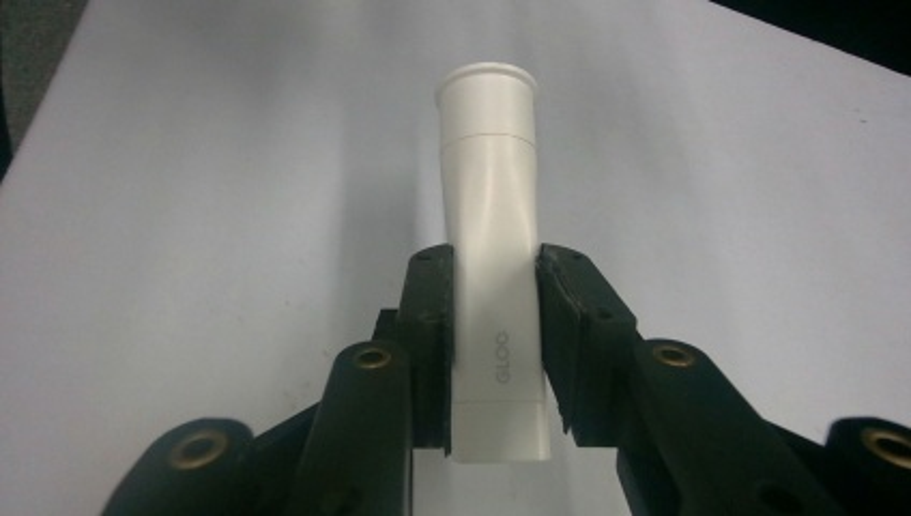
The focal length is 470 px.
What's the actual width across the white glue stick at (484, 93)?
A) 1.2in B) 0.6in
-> B
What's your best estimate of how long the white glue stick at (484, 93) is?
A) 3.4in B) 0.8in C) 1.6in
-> A
